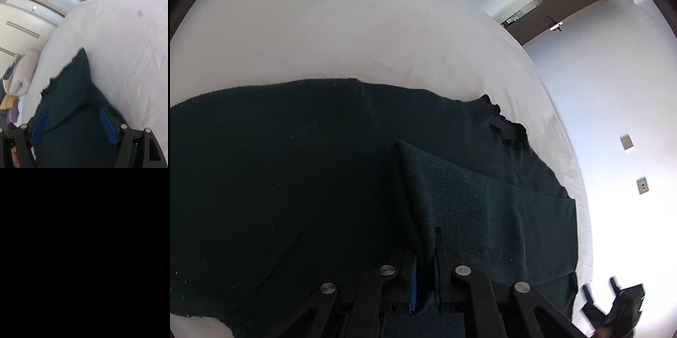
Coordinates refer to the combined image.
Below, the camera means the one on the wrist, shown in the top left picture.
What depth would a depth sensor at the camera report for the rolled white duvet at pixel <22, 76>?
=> ~1.20 m
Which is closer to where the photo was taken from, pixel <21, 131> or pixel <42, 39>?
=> Pixel <21, 131>
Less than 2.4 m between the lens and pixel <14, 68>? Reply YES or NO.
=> YES
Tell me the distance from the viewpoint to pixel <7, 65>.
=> ~2.12 m
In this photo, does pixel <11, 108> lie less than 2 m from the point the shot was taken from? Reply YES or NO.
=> YES
